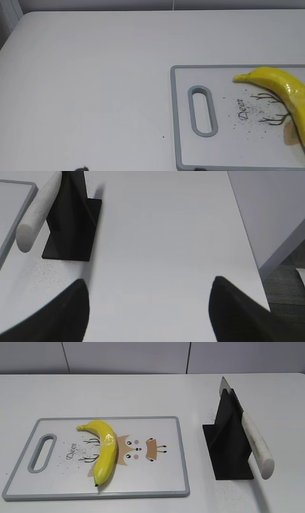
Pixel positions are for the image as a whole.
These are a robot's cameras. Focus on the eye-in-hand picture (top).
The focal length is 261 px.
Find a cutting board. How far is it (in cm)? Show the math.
Position in the image: (182, 121)
Endpoints: (173, 121), (291, 120)
Apparent size = √((291 - 173)² + (121 - 120)²) = 118 px
True size ≈ 18.1 cm
Depth = focal length × true size / apparent size = 261 × 18.1 / 118 = 40.0 cm
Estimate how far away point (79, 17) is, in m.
0.644
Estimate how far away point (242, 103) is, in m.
0.439
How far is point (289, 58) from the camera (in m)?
0.512
